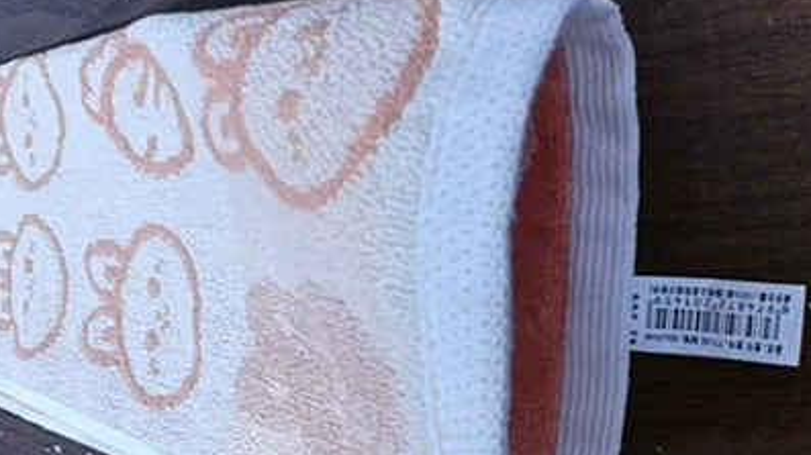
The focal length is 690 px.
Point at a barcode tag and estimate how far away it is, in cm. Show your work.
Position in the image: (693, 317)
Edge pixels: (713, 357), (720, 279)
Apparent size = √((720 − 713)² + (357 − 279)²) = 78 px
Actual size ≈ 1.5 cm
Depth = focal length × actual size / apparent size = 690 × 1.5 / 78 = 13.3 cm
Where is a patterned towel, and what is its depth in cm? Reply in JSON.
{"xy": [295, 256], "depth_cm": 14.8}
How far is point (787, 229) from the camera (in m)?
0.122
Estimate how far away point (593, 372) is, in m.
0.131
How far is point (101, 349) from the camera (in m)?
0.188
